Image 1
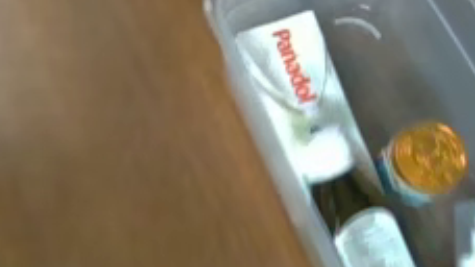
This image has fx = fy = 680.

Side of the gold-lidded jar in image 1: right.
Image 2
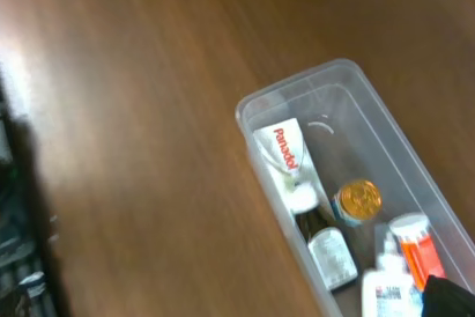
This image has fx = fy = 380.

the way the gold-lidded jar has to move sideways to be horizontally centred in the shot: left.
